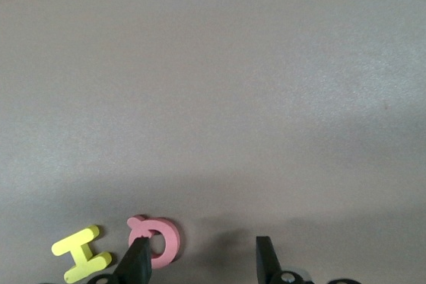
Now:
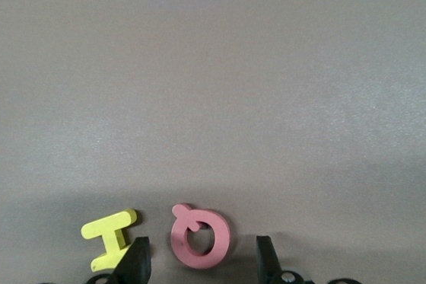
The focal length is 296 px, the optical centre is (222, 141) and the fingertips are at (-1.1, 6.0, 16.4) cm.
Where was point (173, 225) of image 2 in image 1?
[129, 235]
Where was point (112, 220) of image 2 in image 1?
[77, 237]
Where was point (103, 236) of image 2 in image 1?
[71, 251]
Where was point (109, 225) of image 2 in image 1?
[75, 241]
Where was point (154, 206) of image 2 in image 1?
[113, 220]
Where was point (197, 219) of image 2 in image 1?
[149, 227]
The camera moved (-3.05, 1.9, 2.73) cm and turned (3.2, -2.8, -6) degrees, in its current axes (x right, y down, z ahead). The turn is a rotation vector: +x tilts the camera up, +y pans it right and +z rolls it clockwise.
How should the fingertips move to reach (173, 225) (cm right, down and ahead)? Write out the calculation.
Match in image 1: (129, 235)
Lens distortion: small
With the camera's turn undone = (129, 235) rotated by (-3.2, 2.8, 6) degrees = (133, 242)
Parallax in x = 133 − 173 = -40 px
Pixels from centre = 133 − 222 = -89 px
Depth = (focal length × move right − pixels from centre × move ahead) ÷ parallax = (296 × (-3.05) − (-89) × 2.73) ÷ (-40) = (-902.8 − (-242.97)) ÷ (-40) = -659.83 ÷ (-40) = 16.5 cm
Right of the camera = (x − centre x) × depth ÷ focal length = (173 − 222) × 16.5 ÷ 296 = -2.7 cm
Down from the camera = (y − centre y) × depth ÷ focal length = (225 − 141) × 16.5 ÷ 296 = 4.7 cm
From the fingertips = (right, down, depth) − fingertips = (-2.7, 4.7, 16.5) − (-1.1, 6.0, 16.4) = (-1.6, -1.3, 0.1) cm
Would the fingertips close on that exact spot? maybe
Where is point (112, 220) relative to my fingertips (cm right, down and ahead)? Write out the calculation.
Match in image 1: (77, 237)
Lens distortion: small
With the camera's turn undone = (77, 237) rotated by (-3.2, 2.8, 6) degrees = (82, 238)
Parallax in x = 82 − 112 = -30 px
Pixels from centre = 82 − 222 = -140 px
Depth = (focal length × move right − pixels from centre × move ahead) ÷ parallax = (296 × (-3.05) − (-140) × 2.73) ÷ (-30) = (-902.8 − (-382.2)) ÷ (-30) = -520.6 ÷ (-30) = 17.4 cm
Right of the camera = (x − centre x) × depth ÷ focal length = (112 − 222) × 17.4 ÷ 296 = -6.5 cm
Down from the camera = (y − centre y) × depth ÷ focal length = (220 − 141) × 17.4 ÷ 296 = 4.6 cm
From the fingertips = (right, down, depth) − fingertips = (-6.5, 4.6, 17.4) − (-1.1, 6.0, 16.4) = (-5.4, -1.4, 1.0) cm
Would the fingertips close on that exact spot? no
